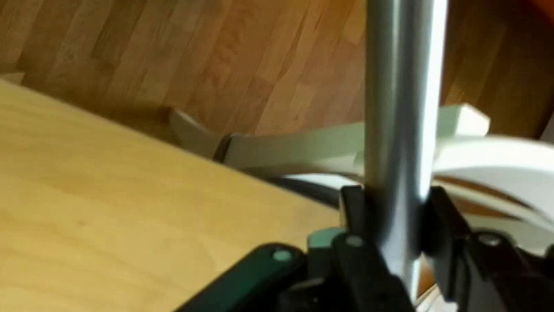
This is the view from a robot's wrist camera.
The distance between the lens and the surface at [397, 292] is 10 cm.
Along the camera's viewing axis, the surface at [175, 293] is 44 cm out.
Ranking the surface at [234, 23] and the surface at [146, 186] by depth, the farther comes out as the surface at [234, 23].
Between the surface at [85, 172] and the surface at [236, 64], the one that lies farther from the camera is the surface at [236, 64].
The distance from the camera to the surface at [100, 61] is 112 cm.
